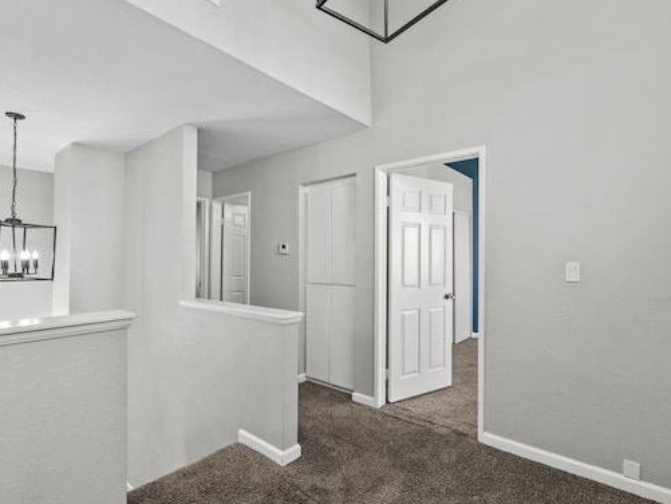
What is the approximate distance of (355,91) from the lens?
10.6 feet

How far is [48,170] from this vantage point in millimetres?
5061

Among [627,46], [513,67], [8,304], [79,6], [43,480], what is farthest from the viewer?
[8,304]

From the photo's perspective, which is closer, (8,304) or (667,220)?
(667,220)

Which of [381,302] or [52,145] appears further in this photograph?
[52,145]

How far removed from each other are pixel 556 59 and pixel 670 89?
61cm

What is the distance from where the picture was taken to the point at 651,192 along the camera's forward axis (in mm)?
2065

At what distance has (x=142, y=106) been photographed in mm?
2985

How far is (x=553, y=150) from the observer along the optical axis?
2377mm

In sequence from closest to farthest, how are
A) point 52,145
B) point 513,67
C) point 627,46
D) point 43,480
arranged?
1. point 43,480
2. point 627,46
3. point 513,67
4. point 52,145

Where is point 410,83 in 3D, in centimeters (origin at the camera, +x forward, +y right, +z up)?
(310, 58, 129)

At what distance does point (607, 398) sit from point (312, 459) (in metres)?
1.70

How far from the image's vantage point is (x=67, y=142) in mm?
3950

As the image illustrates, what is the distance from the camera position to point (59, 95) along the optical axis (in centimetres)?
276

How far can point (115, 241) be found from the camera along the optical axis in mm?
4314

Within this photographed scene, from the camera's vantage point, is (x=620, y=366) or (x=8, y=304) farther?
(x=8, y=304)

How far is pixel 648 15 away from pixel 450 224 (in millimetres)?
2125

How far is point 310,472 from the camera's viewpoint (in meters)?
2.25

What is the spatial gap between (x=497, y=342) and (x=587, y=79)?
5.35ft

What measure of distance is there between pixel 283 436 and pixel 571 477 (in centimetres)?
164

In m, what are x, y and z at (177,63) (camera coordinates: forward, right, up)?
(2.33, -0.91, 1.09)

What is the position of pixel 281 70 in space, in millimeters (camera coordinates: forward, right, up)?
(2590, -345, 1167)

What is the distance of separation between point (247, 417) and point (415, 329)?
161 cm
